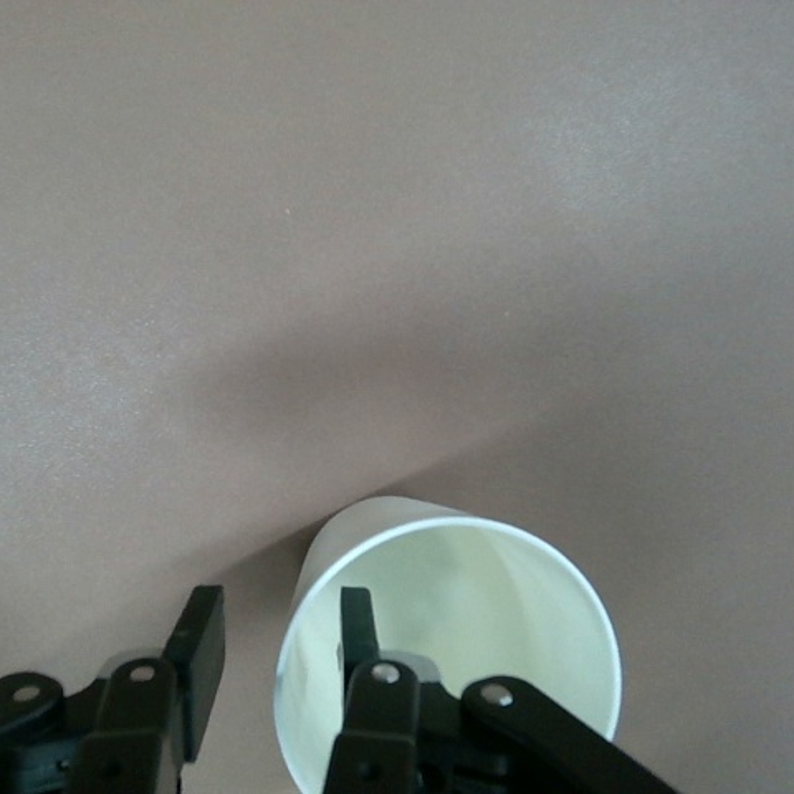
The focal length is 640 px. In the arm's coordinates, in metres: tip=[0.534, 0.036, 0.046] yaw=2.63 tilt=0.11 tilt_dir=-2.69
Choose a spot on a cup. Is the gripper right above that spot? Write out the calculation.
Cup: pixel (477, 596)
Spot straight below the gripper: (279, 646)
Error right in the image: about 0.064 m
Error up in the image: about -0.001 m
Image right, in the arm's axes = (cos(yaw), sin(yaw)) = (cos(2.63), sin(2.63)) = (-0.872, 0.490)
Image up, in the arm's axes = (-sin(yaw), cos(yaw)) = (-0.490, -0.872)
Move = error right * image right + error up * image up = 0.064 * (-0.872, 0.490) + (-0.001) * (-0.490, -0.872) = (-0.055, 0.032) m
New position = tip + move = (0.534, 0.036) + (-0.055, 0.032) = (0.479, 0.068) m
Distance to move = sqrt((-0.055)^2 + 0.032^2) = 0.064 m
Lined up (within 0.02 m)? 0.064 >= 0.02, so no
